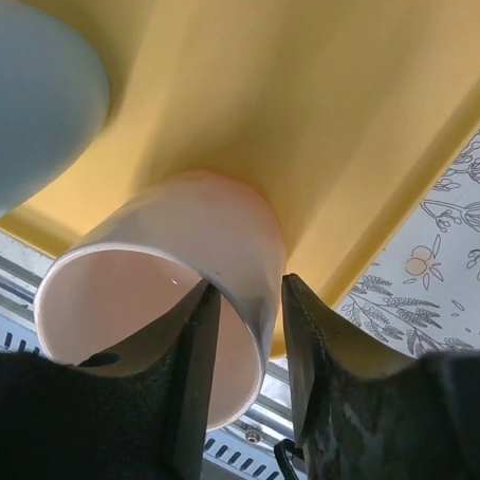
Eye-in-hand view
[INFO] the yellow tray at (332, 89) separation from fingertips: 9.3 cm
[INFO] the light blue cup at (11, 86) separation from fingertips: 10.0 cm
